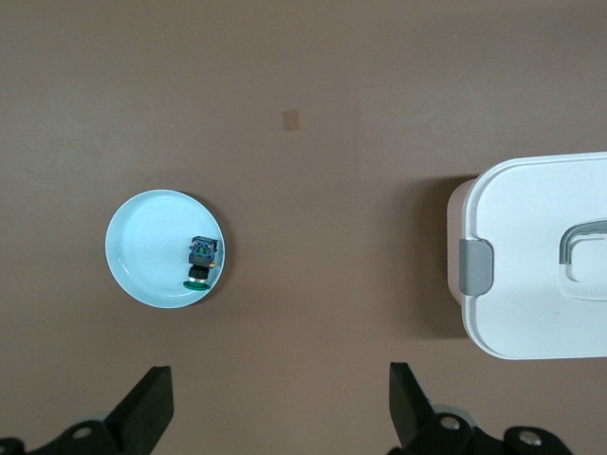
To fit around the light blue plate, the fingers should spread one hundred eighty-seven millimetres.
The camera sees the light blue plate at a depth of five hundred seventy-nine millimetres.
